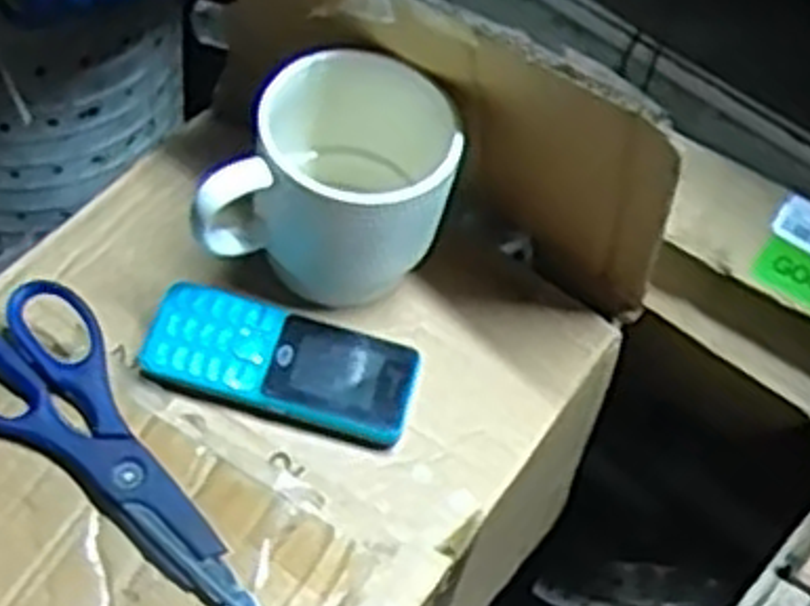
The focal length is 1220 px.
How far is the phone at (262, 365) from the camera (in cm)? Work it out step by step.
Edges: (150, 324), (411, 403)
Actual size parallel to the image plane: about 13.0 cm
Size in pixels = sqrt((411 - 150)^2 + (403 - 324)^2) = 273 px
Depth = focal length * actual size / size in pixels = 1220 * 13.0 / 273 = 58.1 cm
